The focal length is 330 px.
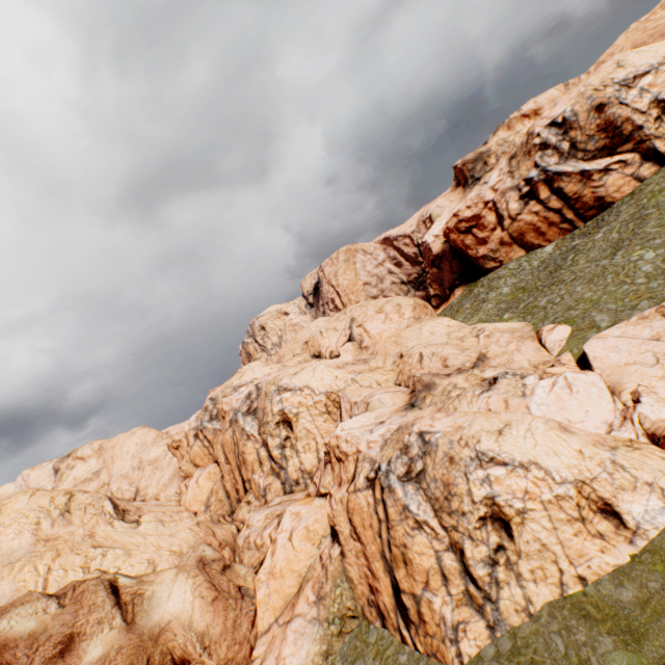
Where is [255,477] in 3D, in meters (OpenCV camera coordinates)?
(-8.80, 16.48, 37.81)

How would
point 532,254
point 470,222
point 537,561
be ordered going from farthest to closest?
point 470,222, point 532,254, point 537,561

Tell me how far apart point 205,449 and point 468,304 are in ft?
152

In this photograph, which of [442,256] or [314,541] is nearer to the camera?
[314,541]

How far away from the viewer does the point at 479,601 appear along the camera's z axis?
14.3 metres

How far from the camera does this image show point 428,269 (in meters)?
65.5

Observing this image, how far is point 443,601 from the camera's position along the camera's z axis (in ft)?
48.7

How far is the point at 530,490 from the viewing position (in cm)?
1468

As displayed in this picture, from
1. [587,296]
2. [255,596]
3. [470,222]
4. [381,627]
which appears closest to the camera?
[381,627]

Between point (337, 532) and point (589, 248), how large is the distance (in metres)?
37.5

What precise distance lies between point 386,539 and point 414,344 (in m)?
23.8

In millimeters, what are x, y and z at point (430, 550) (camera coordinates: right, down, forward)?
(4623, 10250, 15656)

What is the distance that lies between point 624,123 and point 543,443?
139 feet

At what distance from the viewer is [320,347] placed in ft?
183

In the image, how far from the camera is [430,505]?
1681 cm

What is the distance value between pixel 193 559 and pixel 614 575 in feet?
75.6

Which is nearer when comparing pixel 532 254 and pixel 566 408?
pixel 566 408

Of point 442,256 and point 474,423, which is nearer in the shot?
point 474,423

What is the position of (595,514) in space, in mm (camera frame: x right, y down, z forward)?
(11357, 7862, 14336)

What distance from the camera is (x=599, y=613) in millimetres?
12297

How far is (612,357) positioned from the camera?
20.8 metres

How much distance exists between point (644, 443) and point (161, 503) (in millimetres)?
38075

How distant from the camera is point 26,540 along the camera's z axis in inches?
845
